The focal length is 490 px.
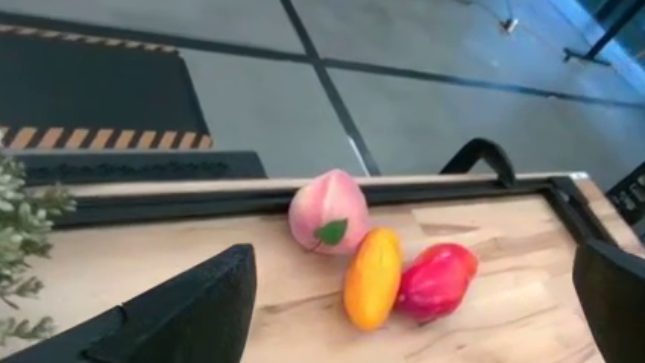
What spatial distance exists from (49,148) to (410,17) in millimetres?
2530

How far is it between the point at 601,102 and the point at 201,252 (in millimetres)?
4436

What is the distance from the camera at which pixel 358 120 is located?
2.28m

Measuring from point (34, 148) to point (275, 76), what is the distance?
1037 mm

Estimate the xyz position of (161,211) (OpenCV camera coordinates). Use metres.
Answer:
(-0.141, 0.027, 0.450)

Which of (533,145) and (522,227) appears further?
(533,145)

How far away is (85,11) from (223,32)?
0.55 meters

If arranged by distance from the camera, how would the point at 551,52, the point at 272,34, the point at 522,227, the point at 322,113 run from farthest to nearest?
1. the point at 551,52
2. the point at 272,34
3. the point at 322,113
4. the point at 522,227

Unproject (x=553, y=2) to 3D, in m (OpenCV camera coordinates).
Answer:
(2.515, -1.954, 5.106)

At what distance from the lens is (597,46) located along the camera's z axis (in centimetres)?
455.1

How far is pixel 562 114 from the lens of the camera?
3.42 metres

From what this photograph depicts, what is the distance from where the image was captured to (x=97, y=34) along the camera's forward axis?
1.91 metres

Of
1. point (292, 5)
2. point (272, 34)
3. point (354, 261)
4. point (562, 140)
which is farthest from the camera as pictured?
point (562, 140)

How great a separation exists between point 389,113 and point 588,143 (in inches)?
69.97

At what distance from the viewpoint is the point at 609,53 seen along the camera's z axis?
470.3 centimetres

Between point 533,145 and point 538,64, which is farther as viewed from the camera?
point 538,64

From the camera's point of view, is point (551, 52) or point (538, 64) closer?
point (538, 64)

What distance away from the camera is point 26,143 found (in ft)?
4.80

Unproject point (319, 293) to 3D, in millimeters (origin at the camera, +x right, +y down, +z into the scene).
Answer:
(-2, 108, 474)

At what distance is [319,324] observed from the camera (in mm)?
453

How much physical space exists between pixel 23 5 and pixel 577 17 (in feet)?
15.99

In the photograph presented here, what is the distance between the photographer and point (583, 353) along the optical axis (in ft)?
1.90

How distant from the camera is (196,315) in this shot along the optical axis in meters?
0.08
